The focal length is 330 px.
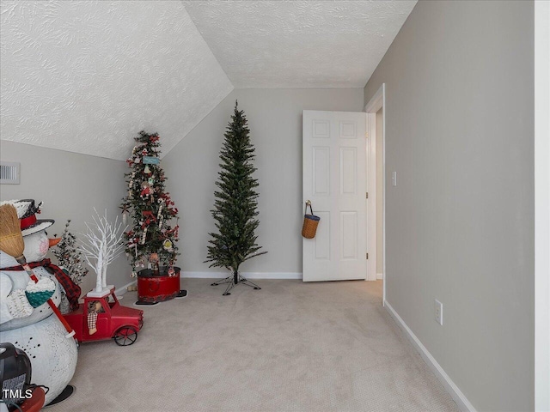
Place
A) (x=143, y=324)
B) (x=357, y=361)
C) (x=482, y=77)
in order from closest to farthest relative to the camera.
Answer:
(x=482, y=77), (x=357, y=361), (x=143, y=324)

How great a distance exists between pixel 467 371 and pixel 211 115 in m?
3.79

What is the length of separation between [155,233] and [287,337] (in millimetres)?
1700

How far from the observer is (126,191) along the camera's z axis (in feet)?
12.3

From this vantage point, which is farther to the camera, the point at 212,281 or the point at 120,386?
the point at 212,281

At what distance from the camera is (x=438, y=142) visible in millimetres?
1953

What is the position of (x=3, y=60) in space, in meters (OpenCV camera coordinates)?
(-1.42, -0.76, 1.70)

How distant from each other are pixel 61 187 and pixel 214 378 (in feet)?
6.50

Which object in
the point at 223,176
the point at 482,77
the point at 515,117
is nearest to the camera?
the point at 515,117

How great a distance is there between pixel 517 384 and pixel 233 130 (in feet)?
10.6

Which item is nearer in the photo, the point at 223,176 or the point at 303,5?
the point at 303,5

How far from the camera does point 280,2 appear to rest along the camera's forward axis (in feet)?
7.72

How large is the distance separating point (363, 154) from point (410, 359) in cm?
255

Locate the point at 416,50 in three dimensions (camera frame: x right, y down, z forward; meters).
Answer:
(1.02, -1.12, 2.34)

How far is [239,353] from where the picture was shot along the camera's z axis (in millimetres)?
2207

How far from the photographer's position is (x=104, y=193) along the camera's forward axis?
329 centimetres

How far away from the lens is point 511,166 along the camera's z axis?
50.1 inches

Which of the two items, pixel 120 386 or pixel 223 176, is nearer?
pixel 120 386

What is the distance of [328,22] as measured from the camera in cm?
263

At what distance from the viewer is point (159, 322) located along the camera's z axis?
9.07ft

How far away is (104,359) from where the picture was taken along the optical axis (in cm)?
213

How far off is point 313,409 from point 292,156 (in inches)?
123

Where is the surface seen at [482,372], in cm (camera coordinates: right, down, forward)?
(94, 76, 147)
